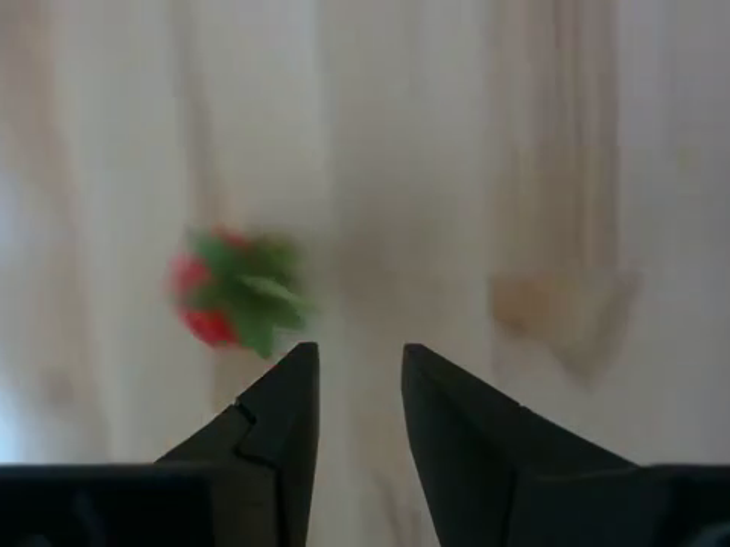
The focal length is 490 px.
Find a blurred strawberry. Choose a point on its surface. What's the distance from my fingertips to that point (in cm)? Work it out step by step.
Where the fingertips would meet: at (362, 362), depth ≈ 11.0 cm
Blurred strawberry: at (228, 292), depth ≈ 19.1 cm
Ahead = object depth - fingertip depth = 19.1 - 11.0 = 8.1 cm
Right of the fingertips ≈ -4.4 cm
Down from the fingertips ≈ -1.3 cm
Distance = sqrt(ahead^2 + right^2 + down^2) = sqrt(8.1^2 + (-4.4)^2 + (-1.3)^2) = 9.3 cm
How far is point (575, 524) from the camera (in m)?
0.046
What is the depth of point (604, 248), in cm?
17.7
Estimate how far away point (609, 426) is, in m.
0.186
